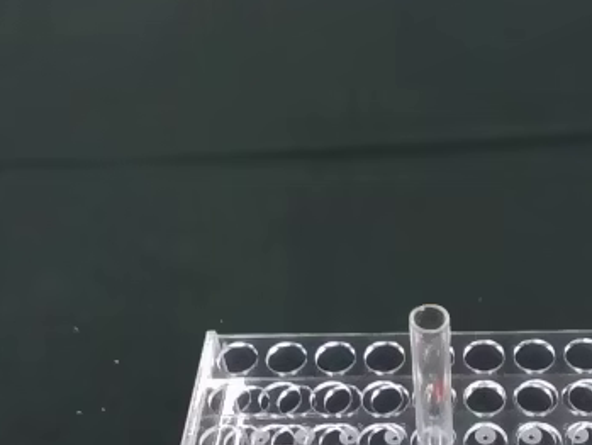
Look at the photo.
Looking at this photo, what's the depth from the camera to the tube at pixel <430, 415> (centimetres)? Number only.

43.7

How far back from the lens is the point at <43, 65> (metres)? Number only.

0.841

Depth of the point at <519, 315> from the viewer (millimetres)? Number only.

593

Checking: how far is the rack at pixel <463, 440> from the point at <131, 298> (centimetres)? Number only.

24.9

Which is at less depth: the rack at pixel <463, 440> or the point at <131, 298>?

rack at pixel <463, 440>

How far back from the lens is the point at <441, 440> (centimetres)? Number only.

44.9

